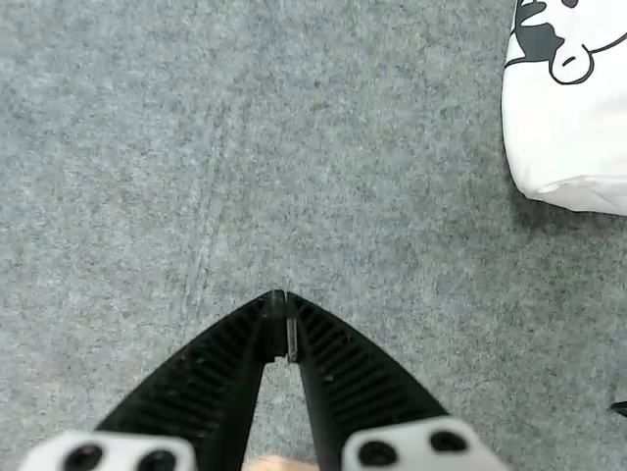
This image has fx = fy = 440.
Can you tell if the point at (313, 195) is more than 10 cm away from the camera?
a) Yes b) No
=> a
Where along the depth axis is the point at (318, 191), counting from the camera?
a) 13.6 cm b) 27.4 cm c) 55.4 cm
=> b
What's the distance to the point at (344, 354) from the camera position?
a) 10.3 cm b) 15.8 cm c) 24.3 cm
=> a
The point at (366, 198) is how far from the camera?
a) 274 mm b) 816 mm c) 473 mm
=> a
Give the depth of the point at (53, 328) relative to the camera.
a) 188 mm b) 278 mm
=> b
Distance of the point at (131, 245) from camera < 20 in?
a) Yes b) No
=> a
